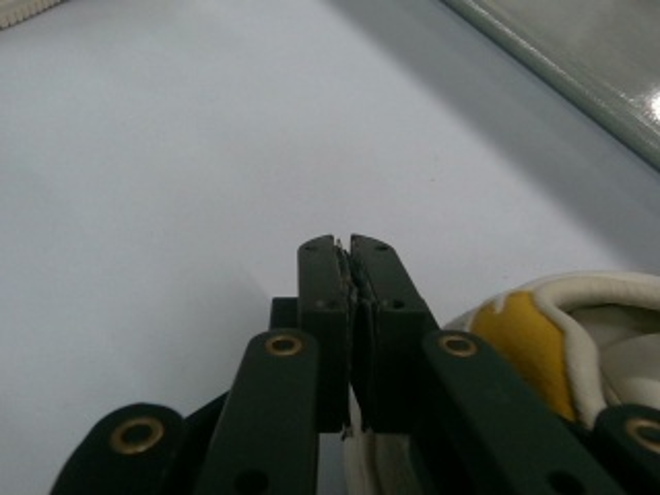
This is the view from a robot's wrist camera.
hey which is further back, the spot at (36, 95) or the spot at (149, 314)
spot at (36, 95)
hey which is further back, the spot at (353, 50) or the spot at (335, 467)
spot at (353, 50)
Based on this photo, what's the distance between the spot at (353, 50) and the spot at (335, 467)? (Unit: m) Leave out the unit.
0.169
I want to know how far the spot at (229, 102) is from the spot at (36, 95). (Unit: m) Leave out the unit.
0.067
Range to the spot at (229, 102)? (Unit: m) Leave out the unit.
0.167
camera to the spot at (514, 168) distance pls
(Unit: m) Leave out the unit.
0.186
